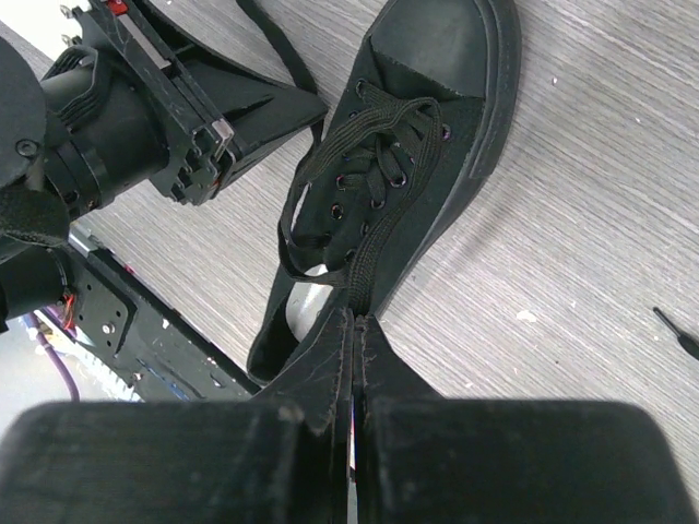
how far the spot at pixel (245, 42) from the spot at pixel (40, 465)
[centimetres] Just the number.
32.3
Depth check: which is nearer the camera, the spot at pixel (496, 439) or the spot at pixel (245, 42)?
spot at pixel (496, 439)
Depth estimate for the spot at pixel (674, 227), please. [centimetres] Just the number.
23.2
